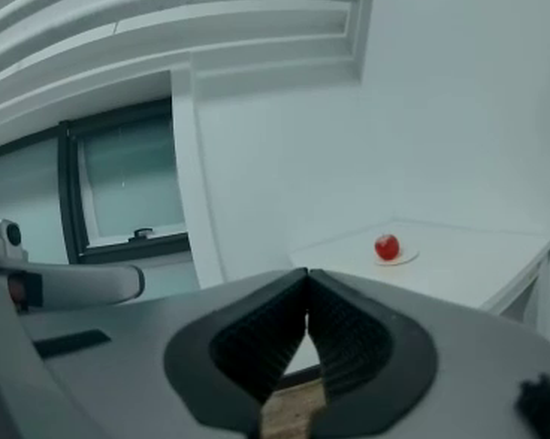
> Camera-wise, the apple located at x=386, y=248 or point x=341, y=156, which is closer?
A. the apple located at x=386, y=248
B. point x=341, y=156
A. the apple located at x=386, y=248
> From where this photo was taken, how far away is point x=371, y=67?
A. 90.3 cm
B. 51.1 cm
A. 90.3 cm
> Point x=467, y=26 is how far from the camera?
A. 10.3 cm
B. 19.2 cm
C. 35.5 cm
C. 35.5 cm
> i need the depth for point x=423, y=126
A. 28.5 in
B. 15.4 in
A. 28.5 in
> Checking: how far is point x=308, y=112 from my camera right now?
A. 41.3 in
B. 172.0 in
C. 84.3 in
A. 41.3 in
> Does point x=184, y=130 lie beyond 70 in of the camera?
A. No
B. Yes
A. No
